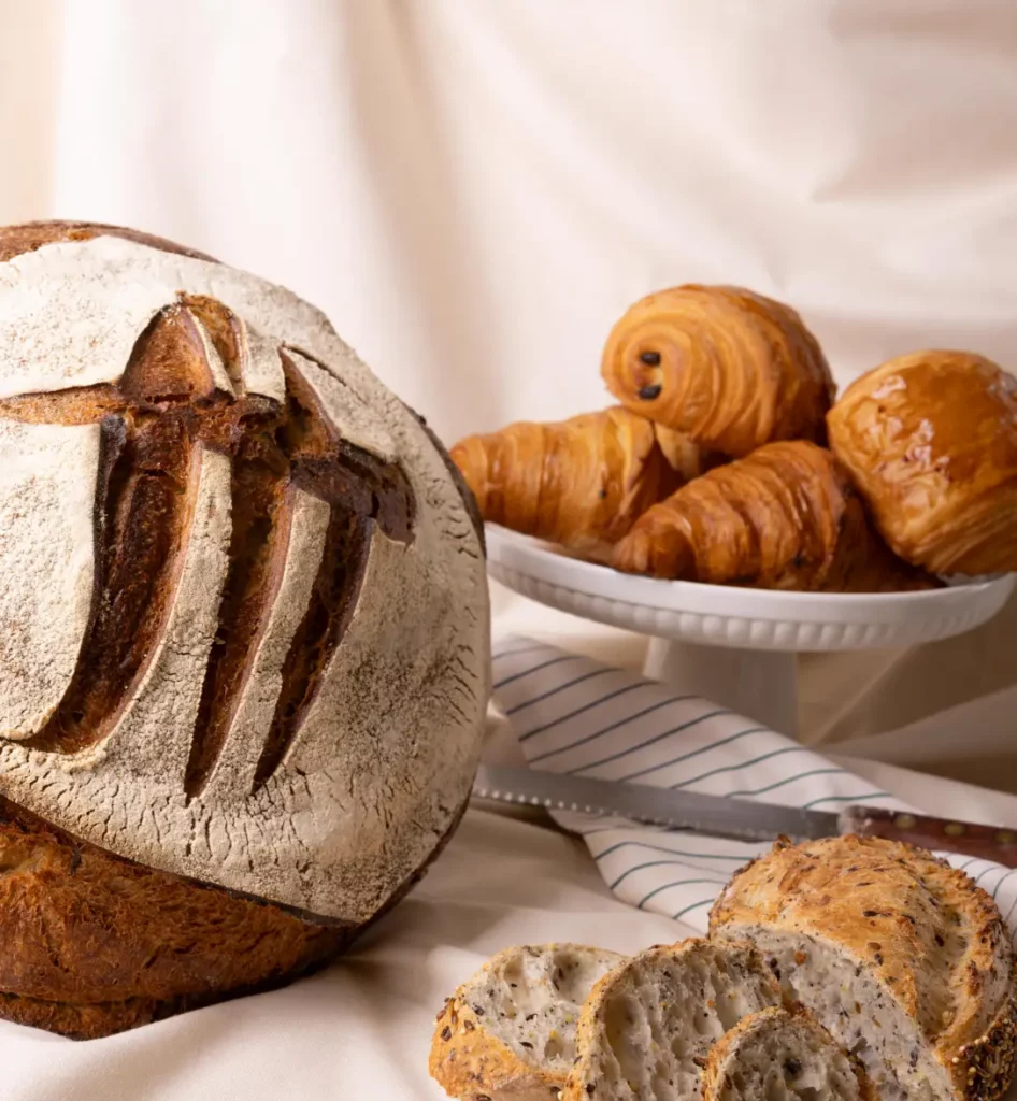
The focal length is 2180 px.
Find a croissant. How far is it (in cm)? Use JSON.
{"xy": [768, 529], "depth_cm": 93.3}
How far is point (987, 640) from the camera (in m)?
1.20
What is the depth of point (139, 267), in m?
0.81
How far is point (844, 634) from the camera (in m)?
0.92
